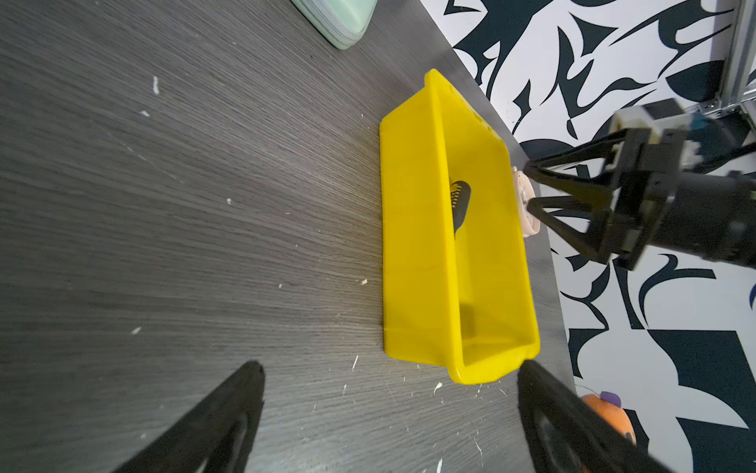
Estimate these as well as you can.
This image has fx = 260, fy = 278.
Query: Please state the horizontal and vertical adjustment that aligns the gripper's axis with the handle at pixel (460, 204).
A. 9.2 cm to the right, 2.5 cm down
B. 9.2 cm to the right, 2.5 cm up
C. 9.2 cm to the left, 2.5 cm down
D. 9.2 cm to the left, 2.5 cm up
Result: A.
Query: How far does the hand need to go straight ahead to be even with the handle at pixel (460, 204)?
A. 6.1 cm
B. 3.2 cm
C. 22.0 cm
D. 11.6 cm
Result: C.
